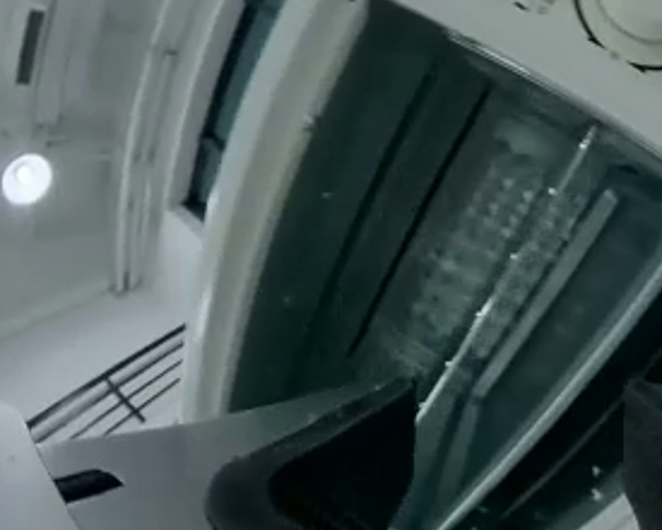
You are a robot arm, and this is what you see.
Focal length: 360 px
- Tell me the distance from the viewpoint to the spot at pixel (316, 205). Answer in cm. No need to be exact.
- I'd estimate 19 centimetres.
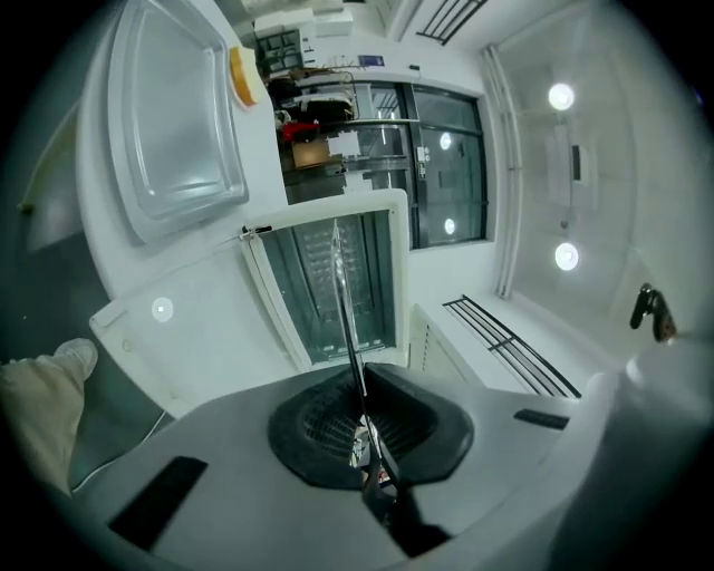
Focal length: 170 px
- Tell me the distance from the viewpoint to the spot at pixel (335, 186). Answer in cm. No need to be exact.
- I'd estimate 269 centimetres.
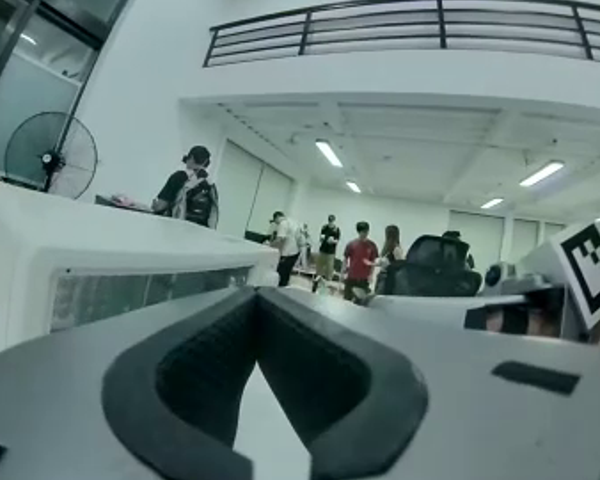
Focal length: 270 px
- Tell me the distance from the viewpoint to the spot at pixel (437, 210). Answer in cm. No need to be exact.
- I'd estimate 549 centimetres.
